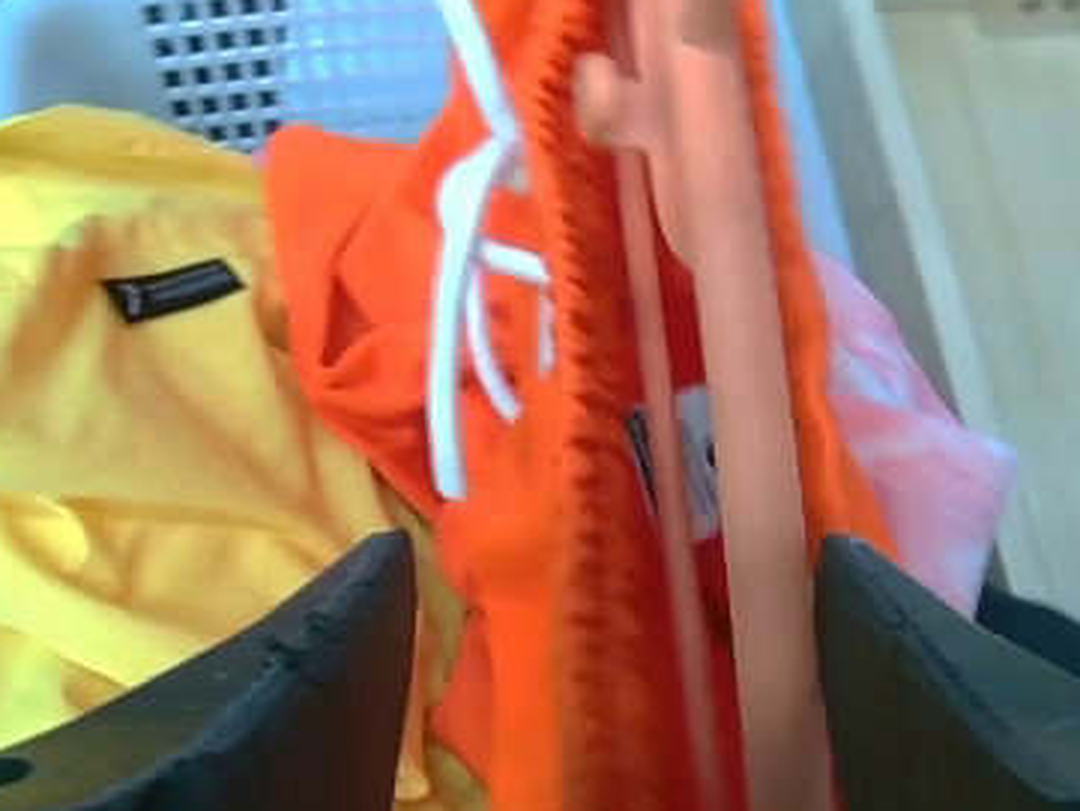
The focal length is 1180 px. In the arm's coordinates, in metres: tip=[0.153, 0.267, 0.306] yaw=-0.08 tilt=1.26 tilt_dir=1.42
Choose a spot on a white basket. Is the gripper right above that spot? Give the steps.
White basket: at (228, 37)
Where the gripper would land: (480, 735)
Error right in the image: about -0.099 m
Error up in the image: about 0.241 m
Image right, in the arm's axes = (cos(yaw), sin(yaw)) = (cos(-0.08), sin(-0.08)) = (0.997, -0.080)
Image up, in the arm's axes = (-sin(yaw), cos(yaw)) = (0.080, 0.997)
Move = error right * image right + error up * image up = -0.099 * (0.997, -0.080) + 0.241 * (0.080, 0.997) = (-0.079, 0.248) m
Target = tip + move = (0.153, 0.267) + (-0.079, 0.248) = (0.074, 0.515) m
Length of the move = sqrt((-0.079)^2 + 0.248^2) = 0.260 m
Lined up (within 0.02 m)? 0.260 >= 0.02, so no
